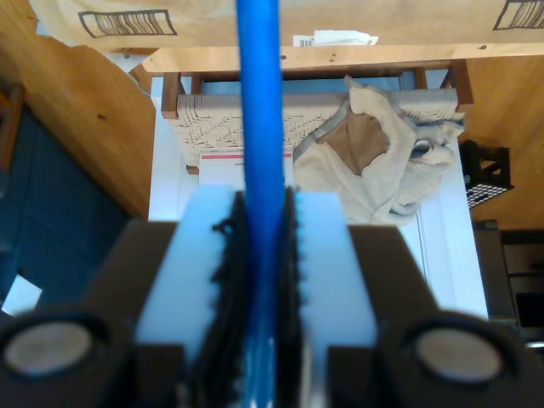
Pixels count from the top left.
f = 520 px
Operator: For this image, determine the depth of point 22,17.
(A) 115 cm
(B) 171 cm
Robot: (B) 171 cm
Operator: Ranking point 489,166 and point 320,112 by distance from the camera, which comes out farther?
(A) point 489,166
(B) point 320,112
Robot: (A) point 489,166
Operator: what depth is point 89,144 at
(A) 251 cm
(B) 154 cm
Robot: (A) 251 cm
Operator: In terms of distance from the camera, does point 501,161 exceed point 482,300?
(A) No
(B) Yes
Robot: (B) Yes
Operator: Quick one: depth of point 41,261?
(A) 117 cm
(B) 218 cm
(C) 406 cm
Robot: (B) 218 cm
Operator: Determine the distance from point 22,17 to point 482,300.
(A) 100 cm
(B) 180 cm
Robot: (B) 180 cm
